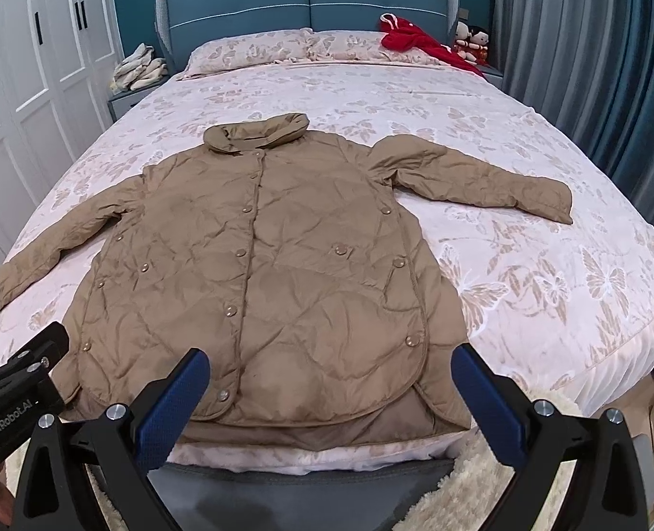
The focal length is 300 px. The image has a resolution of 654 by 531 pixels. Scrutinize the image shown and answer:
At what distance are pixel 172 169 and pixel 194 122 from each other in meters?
0.341

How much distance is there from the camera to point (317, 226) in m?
0.384

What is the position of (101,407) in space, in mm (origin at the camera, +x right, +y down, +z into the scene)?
(-251, 159, 227)

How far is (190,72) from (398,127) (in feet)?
4.023

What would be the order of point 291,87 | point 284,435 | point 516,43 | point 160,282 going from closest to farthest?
point 284,435
point 160,282
point 291,87
point 516,43

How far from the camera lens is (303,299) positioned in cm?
30.2

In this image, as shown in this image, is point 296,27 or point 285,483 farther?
point 296,27

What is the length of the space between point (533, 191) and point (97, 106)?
2.259 metres

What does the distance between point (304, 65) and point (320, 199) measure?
1136mm

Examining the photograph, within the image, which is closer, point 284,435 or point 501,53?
point 284,435

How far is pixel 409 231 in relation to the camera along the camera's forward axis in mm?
372

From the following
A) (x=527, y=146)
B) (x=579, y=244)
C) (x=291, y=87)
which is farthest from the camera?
(x=291, y=87)

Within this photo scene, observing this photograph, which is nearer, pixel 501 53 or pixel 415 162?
pixel 415 162

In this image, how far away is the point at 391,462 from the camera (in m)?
0.251

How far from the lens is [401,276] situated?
0.324 meters

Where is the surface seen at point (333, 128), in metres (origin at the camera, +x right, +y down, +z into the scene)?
(0.015, -0.328, 0.653)

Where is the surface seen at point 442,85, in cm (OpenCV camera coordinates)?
(47.7, -74.0, 98.6)

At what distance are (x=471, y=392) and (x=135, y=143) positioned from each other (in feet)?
3.164

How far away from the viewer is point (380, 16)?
1.291 meters

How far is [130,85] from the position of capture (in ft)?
4.485

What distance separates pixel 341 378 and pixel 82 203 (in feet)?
2.039

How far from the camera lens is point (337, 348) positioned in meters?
0.272

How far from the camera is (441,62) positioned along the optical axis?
4.038 ft
